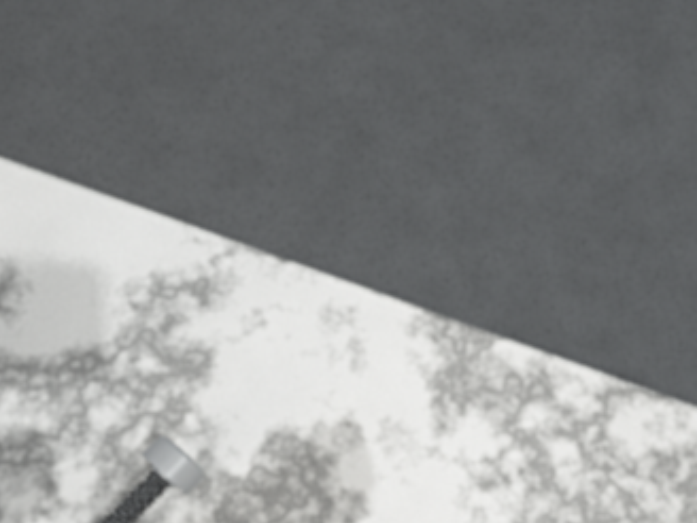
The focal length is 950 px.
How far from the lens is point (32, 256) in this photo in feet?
0.91

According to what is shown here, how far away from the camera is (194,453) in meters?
0.25

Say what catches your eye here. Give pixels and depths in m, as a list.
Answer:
- bolt (151, 487): 0.237 m

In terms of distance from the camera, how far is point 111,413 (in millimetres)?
256

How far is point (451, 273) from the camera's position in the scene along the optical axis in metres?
1.07

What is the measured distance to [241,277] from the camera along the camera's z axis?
271mm
